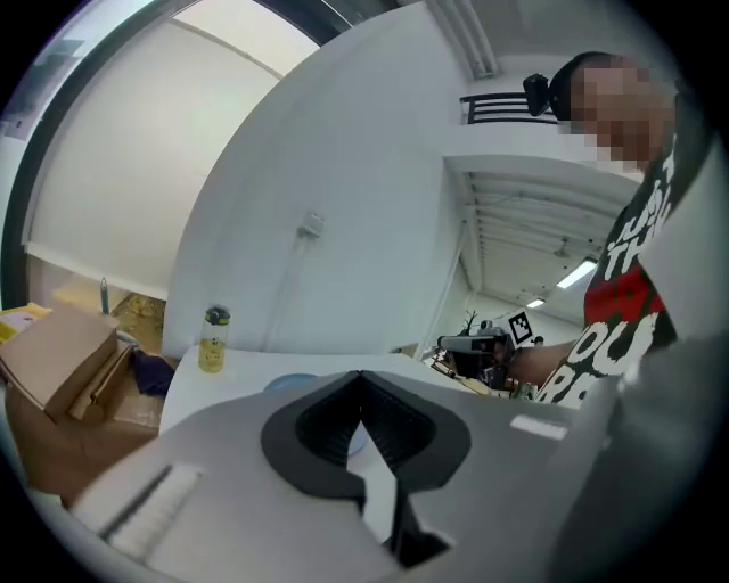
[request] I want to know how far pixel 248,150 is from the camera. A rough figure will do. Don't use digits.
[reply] thirty-six centimetres
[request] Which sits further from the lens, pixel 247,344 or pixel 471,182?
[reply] pixel 471,182
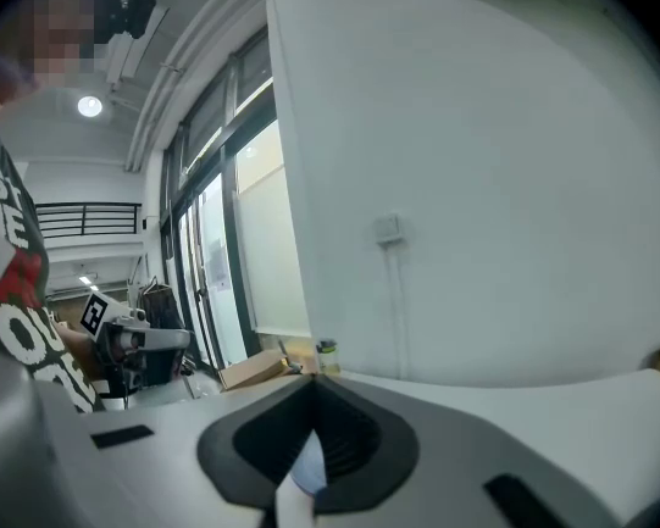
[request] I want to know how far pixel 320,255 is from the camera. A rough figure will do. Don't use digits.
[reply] seventy-one centimetres
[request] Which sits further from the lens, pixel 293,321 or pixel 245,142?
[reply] pixel 245,142
